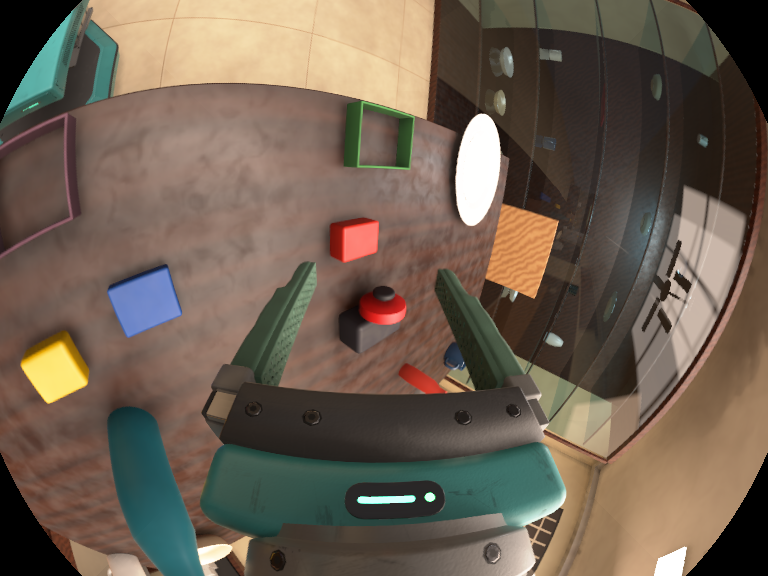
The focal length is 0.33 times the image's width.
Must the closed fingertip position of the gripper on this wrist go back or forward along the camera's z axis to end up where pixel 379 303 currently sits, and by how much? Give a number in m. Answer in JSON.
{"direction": "forward", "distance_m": 0.180}

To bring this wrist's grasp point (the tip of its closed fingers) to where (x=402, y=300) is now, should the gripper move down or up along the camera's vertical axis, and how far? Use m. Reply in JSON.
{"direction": "down", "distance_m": 0.026}

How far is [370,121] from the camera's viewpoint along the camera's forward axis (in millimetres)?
272

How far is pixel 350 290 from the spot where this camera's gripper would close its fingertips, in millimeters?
207

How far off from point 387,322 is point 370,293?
59 millimetres

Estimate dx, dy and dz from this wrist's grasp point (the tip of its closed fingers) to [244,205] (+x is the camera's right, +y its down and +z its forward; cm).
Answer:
(-12.8, -7.1, 3.8)

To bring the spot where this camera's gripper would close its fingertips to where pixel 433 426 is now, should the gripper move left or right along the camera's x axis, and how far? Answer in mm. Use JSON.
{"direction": "right", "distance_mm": 17}

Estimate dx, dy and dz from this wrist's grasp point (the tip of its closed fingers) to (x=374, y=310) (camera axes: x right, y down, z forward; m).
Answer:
(-0.008, 0.038, 0.170)

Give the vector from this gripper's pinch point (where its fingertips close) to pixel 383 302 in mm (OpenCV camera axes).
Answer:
(4, 28, 183)

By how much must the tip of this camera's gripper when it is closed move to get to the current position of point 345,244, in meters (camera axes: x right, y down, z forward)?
(-0.040, -0.043, 0.120)

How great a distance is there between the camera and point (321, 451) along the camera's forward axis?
0.04m

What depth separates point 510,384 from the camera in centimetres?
7.6

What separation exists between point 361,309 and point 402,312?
57 millimetres

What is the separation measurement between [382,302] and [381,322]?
0.03m

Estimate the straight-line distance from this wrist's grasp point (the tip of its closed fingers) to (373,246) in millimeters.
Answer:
165

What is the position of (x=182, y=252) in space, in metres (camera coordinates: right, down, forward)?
(-0.181, -0.032, 0.174)

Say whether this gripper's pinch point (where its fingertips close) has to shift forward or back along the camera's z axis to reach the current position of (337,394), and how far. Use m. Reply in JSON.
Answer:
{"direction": "back", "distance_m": 0.108}

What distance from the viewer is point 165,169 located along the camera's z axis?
134mm

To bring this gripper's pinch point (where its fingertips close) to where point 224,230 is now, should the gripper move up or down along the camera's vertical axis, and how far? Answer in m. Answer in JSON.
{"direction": "up", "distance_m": 0.046}

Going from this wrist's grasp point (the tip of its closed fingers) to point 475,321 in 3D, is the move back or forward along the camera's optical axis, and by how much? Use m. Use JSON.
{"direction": "back", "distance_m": 0.057}
